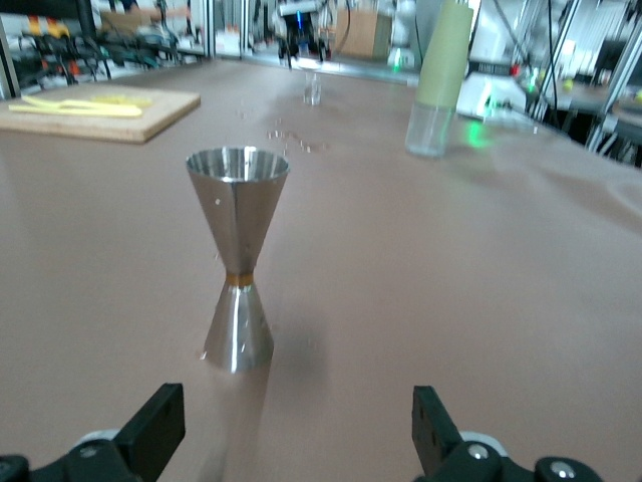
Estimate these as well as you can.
**Question:** my fingertips and the jigger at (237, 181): how far apart?
A) 13.8 cm B) 9.2 cm
**Answer:** B) 9.2 cm

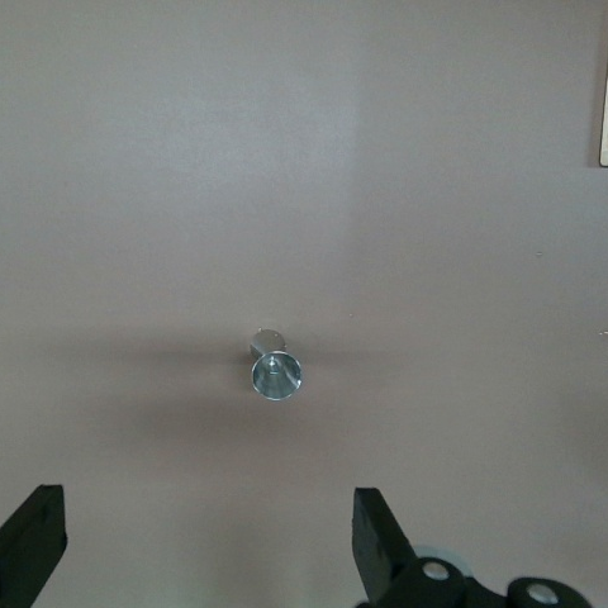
**Question:** my fingertips and the jigger at (276, 370): how far apart?
A) 30.9 cm B) 53.5 cm C) 92.6 cm
**Answer:** A) 30.9 cm

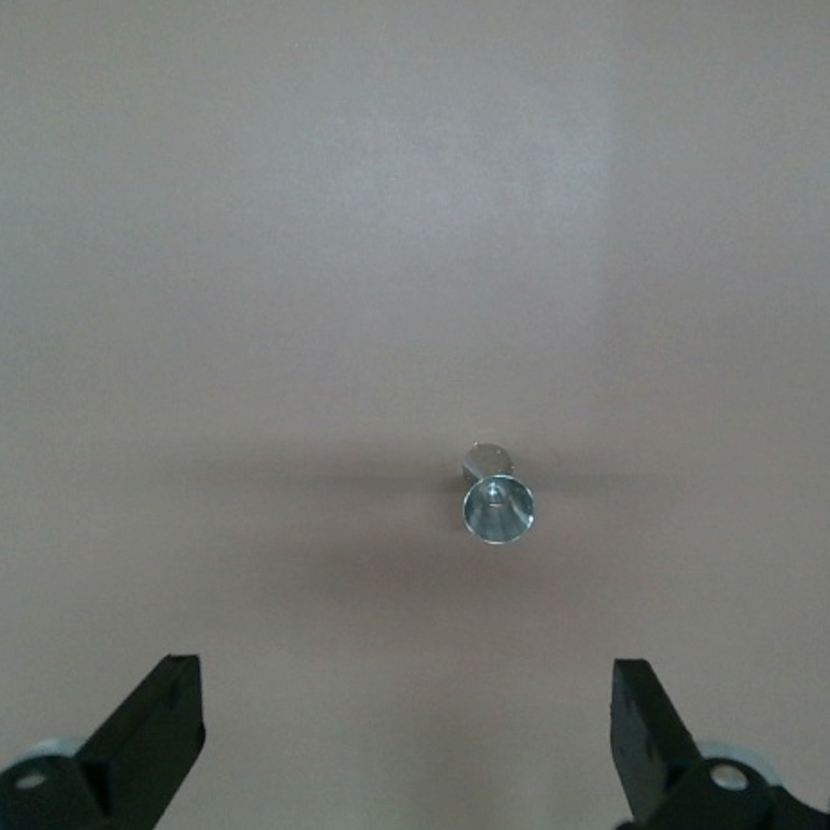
**Question:** my fingertips and the jigger: how far apart?
A) 30.9 cm B) 17.5 cm
**Answer:** A) 30.9 cm

